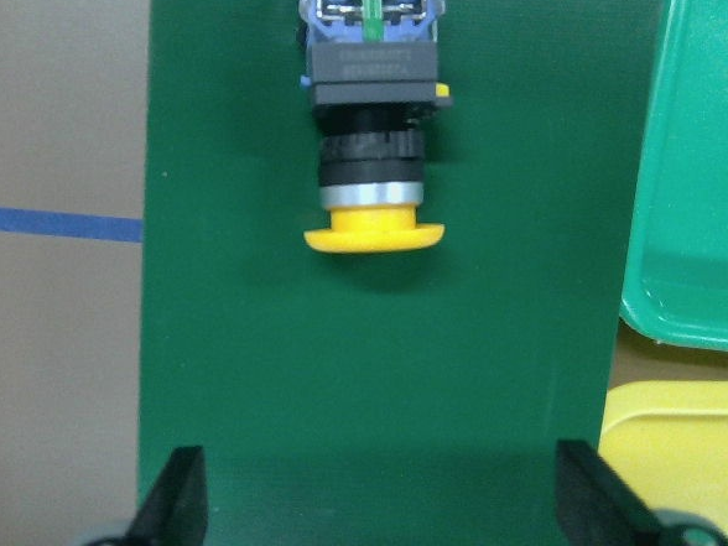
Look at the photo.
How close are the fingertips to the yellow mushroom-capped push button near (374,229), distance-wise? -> Distance from the fingertips to the yellow mushroom-capped push button near (374,229): 63 mm.
